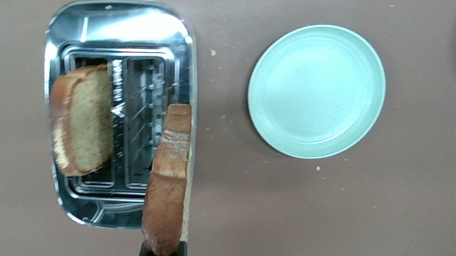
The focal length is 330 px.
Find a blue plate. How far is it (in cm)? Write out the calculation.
Pixel: (317, 86)
Endpoints: (249, 91), (385, 91)
Span in pixels = 385 − 249 = 136 px
Physical span ≈ 19.9 cm
Distance = focal length × physical span ÷ span in pixels = 330 × 19.9 ÷ 136 = 48.3 cm
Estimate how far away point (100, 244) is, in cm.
59.4
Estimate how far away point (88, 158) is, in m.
0.34
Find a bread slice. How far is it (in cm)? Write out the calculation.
Pixel: (81, 126)
Endpoints: (79, 69), (83, 174)
Span in pixels = √((83 − 79)² + (174 − 69)²) = 105 px
Physical span ≈ 10.3 cm
Distance = focal length × physical span ÷ span in pixels = 330 × 10.3 ÷ 105 = 32.4 cm
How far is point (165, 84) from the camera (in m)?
0.33
